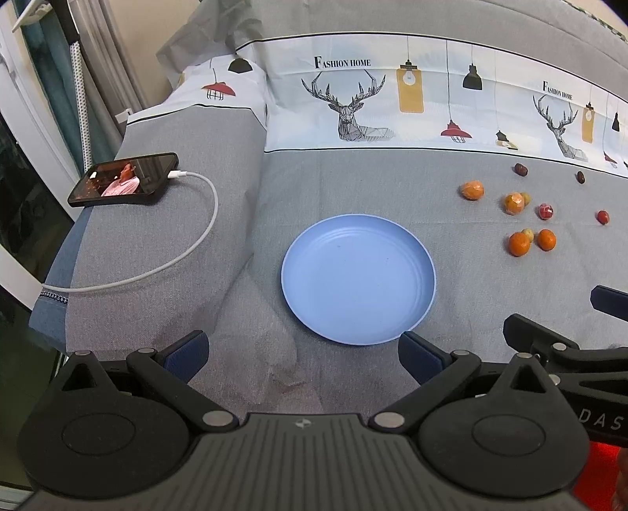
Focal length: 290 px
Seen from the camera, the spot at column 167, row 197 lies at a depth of 12 inches.
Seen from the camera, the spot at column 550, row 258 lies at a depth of 14 inches.
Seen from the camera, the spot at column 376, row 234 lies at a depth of 16 inches.
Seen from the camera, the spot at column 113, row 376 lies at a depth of 3 inches.
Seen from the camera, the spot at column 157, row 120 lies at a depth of 16 inches.
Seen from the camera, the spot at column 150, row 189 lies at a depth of 11 inches.
